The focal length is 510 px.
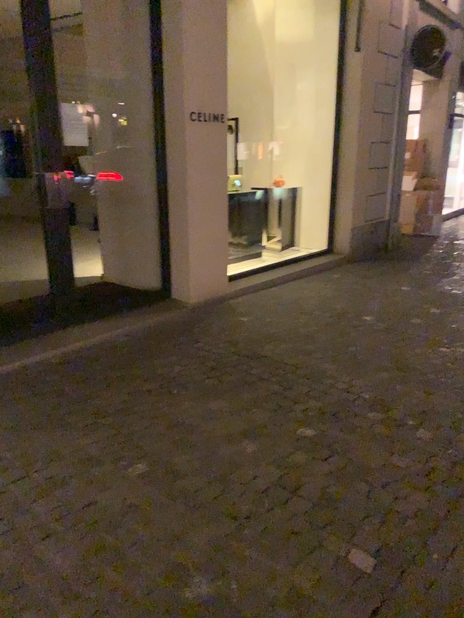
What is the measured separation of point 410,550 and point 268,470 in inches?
27.8

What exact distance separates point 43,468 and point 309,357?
202cm

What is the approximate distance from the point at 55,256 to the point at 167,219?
1152 mm

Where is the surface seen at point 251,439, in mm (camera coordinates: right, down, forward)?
(106, 719, 2684)

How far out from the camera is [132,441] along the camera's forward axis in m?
2.63

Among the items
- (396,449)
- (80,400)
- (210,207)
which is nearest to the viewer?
(396,449)

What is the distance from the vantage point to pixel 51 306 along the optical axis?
13.9ft

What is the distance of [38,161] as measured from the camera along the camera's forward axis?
12.1 ft

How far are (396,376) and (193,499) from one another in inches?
72.4

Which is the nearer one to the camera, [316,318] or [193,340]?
[193,340]

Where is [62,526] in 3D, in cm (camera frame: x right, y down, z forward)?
(-66, 89, 203)

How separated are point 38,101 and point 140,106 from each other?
3.37 feet

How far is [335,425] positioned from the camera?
2.84 metres

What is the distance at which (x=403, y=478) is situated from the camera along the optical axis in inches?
93.7

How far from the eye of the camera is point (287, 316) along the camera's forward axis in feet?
15.0

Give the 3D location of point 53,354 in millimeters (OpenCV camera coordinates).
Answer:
(-1270, 376, 3660)

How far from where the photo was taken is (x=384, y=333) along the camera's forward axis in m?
4.27

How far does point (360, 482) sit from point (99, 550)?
1.17 m

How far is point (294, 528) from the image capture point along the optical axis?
2047 millimetres

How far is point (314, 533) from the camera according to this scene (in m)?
2.03

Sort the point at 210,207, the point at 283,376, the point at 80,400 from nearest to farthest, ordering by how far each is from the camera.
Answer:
the point at 80,400 → the point at 283,376 → the point at 210,207

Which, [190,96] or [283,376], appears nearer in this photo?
[283,376]

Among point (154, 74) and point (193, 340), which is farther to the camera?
point (154, 74)
